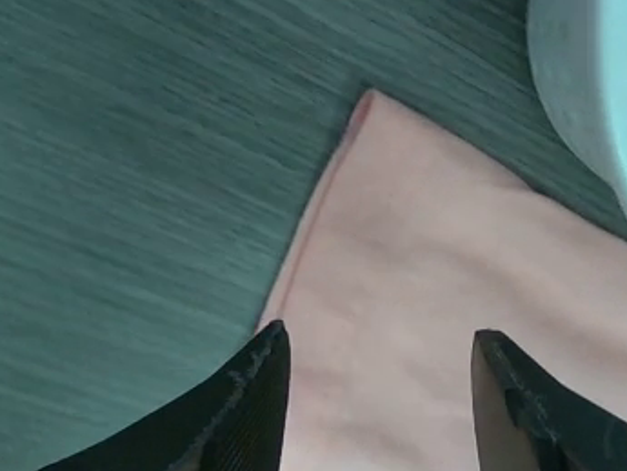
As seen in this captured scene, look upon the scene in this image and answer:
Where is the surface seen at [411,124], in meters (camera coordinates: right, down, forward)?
(0.029, -0.032, 0.207)

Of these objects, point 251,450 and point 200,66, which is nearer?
point 251,450

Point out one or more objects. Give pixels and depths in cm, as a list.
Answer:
- white laundry basket (600, 90): 12.5 cm

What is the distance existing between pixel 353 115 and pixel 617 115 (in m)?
0.092

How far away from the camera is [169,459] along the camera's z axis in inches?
3.24

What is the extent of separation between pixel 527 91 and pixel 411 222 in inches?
2.10

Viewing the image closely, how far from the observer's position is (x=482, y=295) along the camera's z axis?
8.78 inches

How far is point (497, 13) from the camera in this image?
0.206 m

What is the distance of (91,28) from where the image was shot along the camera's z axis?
0.190m

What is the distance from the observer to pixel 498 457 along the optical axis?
10.8cm

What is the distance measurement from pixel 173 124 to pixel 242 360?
0.308ft

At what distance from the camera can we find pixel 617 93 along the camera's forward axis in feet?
0.408

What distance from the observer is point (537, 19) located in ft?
0.610

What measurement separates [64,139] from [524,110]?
0.130 meters

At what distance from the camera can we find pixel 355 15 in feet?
0.655

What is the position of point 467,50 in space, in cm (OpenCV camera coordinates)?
(4.5, -5.4, 20.7)

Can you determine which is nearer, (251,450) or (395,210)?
(251,450)

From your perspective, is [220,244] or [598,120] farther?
[220,244]
